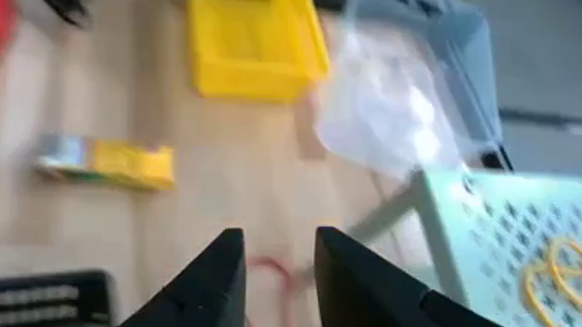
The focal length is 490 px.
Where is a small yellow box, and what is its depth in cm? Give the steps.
Pixel: (257, 45)
Edges: (189, 20), (318, 20)
Apparent size = 318 - 189 = 129 px
Physical size ≈ 11.7 cm
Distance = focal length * physical size / apparent size = 490 * 11.7 / 129 = 44.4 cm
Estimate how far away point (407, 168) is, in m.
0.46
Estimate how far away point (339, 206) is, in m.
0.41
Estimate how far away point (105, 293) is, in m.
0.27
